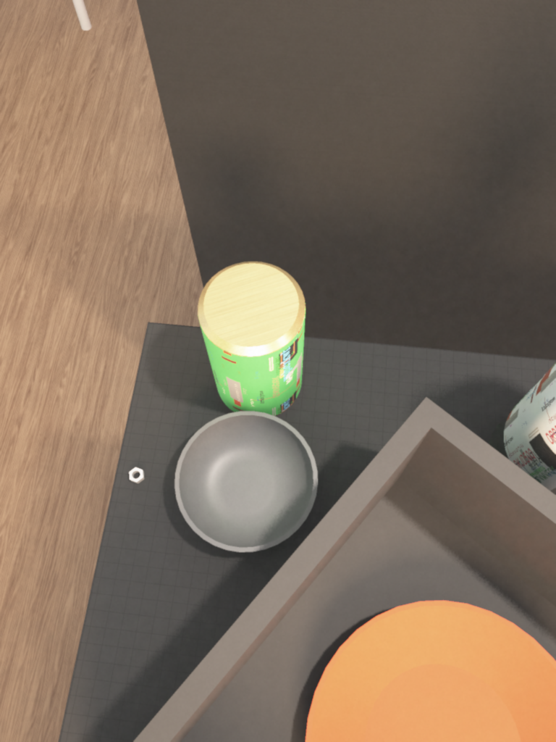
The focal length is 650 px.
i need the depth for the nut at <139, 478>
1) 23.8 cm
2) 46.9 cm
2
Looking at this photo, what's the depth of the can at <254, 336>?
1) 58.3 cm
2) 38.3 cm
3) 16.6 cm
4) 25.2 cm
2
Range to the bowl at <246, 481>?
1) 92.7 cm
2) 46.8 cm
3) 183.7 cm
2
Would the surface at <405, 586> be farther from the viewpoint than the surface at <184, 271>?
1) No
2) Yes
1
